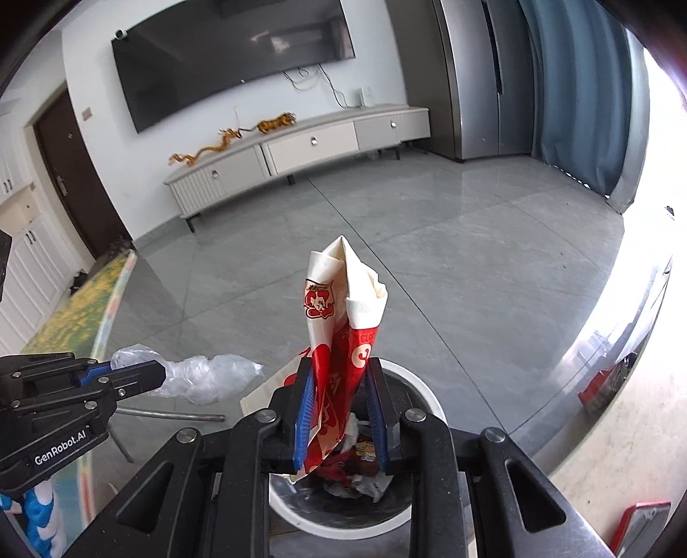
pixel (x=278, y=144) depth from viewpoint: 133.3 cm
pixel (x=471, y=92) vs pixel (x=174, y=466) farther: pixel (x=471, y=92)
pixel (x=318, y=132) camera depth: 136.3 cm
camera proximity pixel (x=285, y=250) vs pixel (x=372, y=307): pixel (x=372, y=307)
